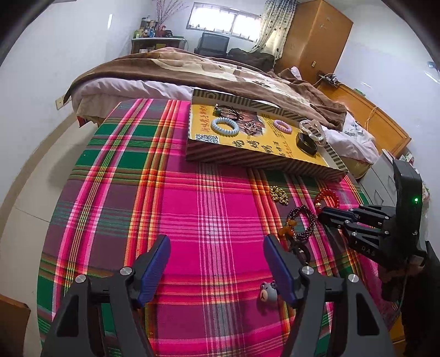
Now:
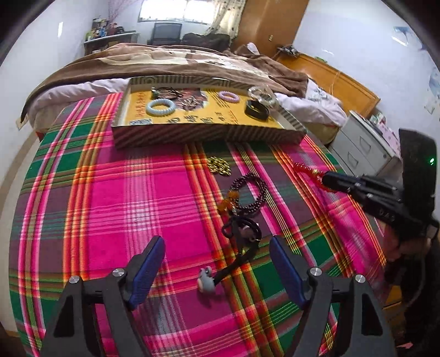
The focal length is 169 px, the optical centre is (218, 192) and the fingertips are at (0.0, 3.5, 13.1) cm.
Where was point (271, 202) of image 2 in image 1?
[316, 233]
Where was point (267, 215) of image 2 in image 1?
[313, 243]
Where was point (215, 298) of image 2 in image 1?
[270, 307]
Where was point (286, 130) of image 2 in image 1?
[332, 169]
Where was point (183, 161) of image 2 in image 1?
[249, 185]
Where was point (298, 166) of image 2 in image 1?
[338, 203]
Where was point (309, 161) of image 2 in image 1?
[346, 199]
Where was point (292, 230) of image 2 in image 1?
[329, 259]
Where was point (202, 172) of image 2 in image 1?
[265, 198]
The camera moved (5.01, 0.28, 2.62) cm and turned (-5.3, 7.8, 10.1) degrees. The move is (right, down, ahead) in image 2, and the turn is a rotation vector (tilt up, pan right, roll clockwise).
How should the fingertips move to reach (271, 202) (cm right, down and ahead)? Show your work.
In image 1: (316, 233)
Lens distortion: too large to triangulate
Depth: about 19.4 cm
Right of the camera: about 6.3 cm
Down from the camera: about 1.2 cm
Offset = (right, down, depth) - fingertips = (6.3, 1.2, 19.4) - (0.0, 3.5, 13.1) = (6.3, -2.3, 6.3) cm
Between the fingers? no
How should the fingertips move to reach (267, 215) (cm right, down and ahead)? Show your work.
In image 1: (313, 243)
Lens distortion: too large to triangulate
Depth: about 18.0 cm
Right of the camera: about 5.5 cm
Down from the camera: about 2.6 cm
Offset = (right, down, depth) - fingertips = (5.5, 2.6, 18.0) - (0.0, 3.5, 13.1) = (5.5, -0.9, 4.9) cm
Between the fingers? no
